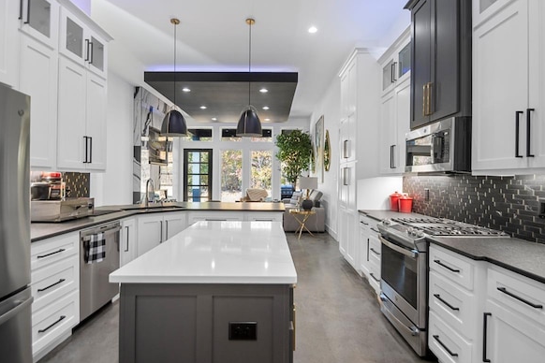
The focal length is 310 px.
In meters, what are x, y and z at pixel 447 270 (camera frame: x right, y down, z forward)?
(1.10, 0.56, 1.99)

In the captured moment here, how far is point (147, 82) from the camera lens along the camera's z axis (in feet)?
18.1

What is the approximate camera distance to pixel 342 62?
5.24 meters

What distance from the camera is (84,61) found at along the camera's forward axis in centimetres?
281

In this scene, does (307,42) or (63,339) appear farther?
(307,42)

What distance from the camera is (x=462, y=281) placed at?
1.83m

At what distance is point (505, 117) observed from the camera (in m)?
1.85

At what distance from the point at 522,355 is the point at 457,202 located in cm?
162

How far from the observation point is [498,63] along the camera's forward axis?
74.5 inches

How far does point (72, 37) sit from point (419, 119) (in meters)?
3.15

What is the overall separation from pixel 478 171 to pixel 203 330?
1.99 m

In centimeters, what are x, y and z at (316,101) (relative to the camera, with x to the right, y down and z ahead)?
(114, -210, 805)

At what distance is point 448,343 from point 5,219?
264 cm

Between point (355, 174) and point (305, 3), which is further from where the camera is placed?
point (355, 174)

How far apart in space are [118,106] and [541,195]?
246 inches

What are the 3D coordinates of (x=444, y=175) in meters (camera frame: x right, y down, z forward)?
(1.63, -0.06, 2.96)

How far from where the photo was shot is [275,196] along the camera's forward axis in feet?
32.4

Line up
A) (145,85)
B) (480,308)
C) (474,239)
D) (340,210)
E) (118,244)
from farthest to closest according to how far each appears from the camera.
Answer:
1. (145,85)
2. (340,210)
3. (118,244)
4. (474,239)
5. (480,308)

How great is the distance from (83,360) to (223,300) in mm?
1558

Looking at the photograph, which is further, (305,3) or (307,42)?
(307,42)

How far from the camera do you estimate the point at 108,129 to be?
542cm

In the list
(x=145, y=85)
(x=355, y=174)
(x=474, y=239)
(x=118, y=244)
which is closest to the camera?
(x=474, y=239)

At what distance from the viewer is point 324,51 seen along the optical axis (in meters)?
4.75
